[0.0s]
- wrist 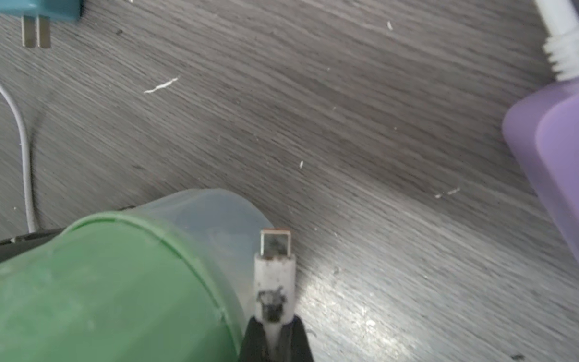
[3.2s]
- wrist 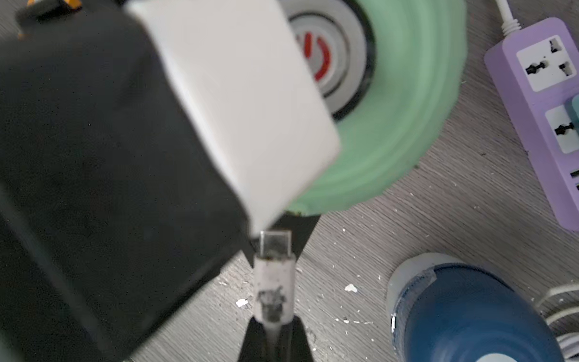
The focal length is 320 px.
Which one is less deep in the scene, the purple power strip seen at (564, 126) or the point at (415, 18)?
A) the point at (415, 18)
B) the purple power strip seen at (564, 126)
A
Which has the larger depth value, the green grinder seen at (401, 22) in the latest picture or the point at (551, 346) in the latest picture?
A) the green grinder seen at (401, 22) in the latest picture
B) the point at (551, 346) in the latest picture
B
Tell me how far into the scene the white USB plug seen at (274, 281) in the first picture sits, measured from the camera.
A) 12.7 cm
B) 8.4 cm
B
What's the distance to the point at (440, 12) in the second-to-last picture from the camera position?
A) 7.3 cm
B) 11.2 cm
B
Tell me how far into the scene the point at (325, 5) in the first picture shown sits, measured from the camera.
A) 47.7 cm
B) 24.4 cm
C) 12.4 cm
C
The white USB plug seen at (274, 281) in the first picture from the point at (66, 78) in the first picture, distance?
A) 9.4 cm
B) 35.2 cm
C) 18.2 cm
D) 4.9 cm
C
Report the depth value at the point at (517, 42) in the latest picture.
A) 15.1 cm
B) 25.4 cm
B
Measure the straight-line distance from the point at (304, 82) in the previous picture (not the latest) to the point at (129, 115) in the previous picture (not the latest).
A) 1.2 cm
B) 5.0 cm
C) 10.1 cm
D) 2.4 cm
C
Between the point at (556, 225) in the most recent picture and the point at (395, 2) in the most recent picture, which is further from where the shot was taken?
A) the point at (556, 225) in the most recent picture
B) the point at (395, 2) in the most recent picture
A
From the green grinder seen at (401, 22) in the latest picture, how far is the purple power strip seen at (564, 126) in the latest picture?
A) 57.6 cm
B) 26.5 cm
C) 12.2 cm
B
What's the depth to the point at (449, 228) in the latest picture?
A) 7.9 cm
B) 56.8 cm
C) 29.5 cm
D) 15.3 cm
C
